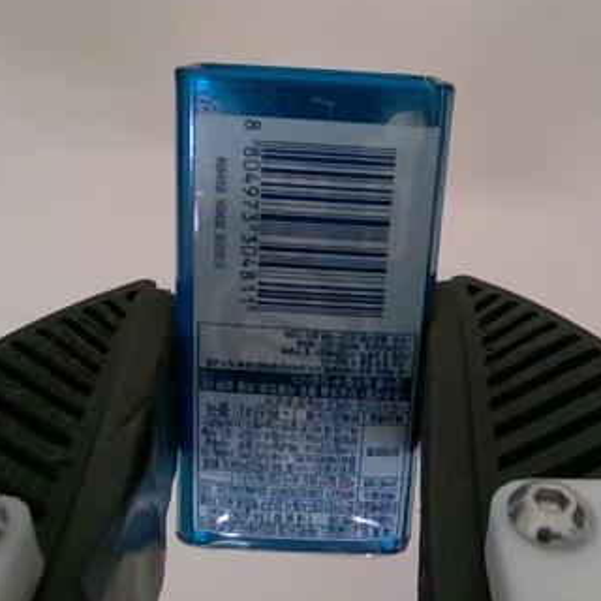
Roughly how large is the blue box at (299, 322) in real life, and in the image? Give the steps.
True size: about 7.8 cm
Opposite edges: (286, 551), (315, 69)
Apparent size = sqrt((315 - 286)^2 + (551 - 69)^2) = 483 px
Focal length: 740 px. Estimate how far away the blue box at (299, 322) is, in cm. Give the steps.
Distance = focal length * true size / apparent size = 740 * 7.8 / 483 = 12.0 cm
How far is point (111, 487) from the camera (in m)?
0.078
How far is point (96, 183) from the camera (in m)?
0.225
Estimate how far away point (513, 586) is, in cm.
6.0
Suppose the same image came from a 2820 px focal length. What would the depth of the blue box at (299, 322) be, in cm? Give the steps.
Distance = focal length * true size / apparent size = 2820 * 7.8 / 483 = 45.5 cm
